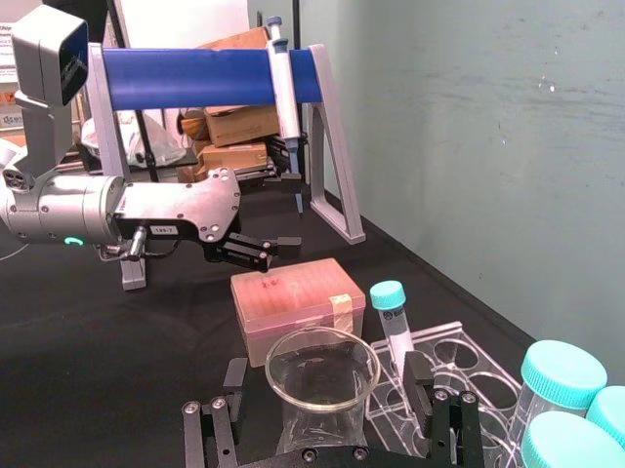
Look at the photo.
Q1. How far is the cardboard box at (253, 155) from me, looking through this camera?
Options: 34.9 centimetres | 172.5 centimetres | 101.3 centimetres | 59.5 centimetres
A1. 172.5 centimetres

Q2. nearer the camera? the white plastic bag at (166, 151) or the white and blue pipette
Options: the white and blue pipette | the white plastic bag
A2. the white and blue pipette

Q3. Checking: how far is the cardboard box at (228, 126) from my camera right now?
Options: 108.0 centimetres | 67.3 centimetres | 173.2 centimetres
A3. 173.2 centimetres

